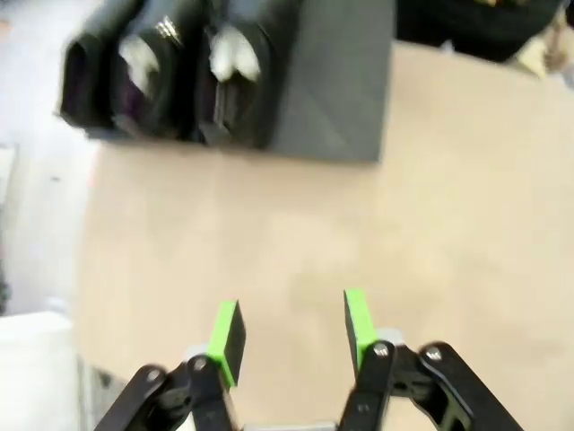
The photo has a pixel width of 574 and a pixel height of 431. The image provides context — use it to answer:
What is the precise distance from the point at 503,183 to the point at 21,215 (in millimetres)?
2466

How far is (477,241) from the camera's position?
14.76 inches

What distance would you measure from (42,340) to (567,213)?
6.255 feet

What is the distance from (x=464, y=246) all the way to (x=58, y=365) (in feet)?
6.06

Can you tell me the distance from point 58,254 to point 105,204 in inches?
59.81

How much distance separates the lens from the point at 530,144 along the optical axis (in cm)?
36.8

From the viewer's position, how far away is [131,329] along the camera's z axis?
452mm

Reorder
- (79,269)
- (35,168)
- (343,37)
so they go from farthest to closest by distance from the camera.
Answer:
(35,168), (79,269), (343,37)

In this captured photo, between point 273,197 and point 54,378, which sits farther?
point 54,378

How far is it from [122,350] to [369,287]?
0.40 m

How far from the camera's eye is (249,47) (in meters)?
0.27

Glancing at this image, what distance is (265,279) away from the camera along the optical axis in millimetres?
421

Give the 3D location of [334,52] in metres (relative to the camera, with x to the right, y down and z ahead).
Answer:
(0.053, -0.195, 0.341)

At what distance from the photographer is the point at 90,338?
0.47m

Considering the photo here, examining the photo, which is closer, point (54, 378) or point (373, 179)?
point (373, 179)

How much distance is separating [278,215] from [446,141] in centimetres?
24.7

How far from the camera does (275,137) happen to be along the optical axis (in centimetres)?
37.0

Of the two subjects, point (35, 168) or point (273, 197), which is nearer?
point (273, 197)

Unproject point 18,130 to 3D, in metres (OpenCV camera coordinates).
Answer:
(-2.043, -0.683, 1.786)

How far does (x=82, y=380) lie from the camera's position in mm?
1470

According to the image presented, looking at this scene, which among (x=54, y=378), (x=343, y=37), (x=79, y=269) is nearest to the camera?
(x=343, y=37)

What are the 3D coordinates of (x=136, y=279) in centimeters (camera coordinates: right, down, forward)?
(-23.2, 9.0, 45.7)

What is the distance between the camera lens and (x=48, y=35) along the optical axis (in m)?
1.87
